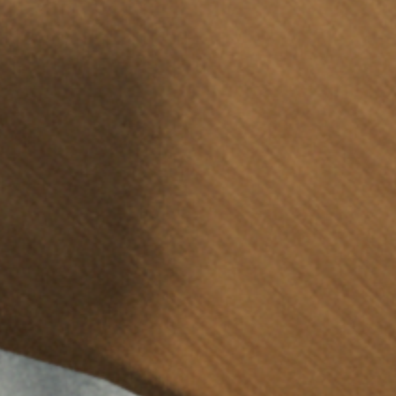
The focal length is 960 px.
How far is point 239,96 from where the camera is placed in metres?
0.130

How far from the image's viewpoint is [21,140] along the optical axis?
0.127m

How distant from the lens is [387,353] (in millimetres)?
143

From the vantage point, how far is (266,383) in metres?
0.142

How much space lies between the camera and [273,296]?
138 mm
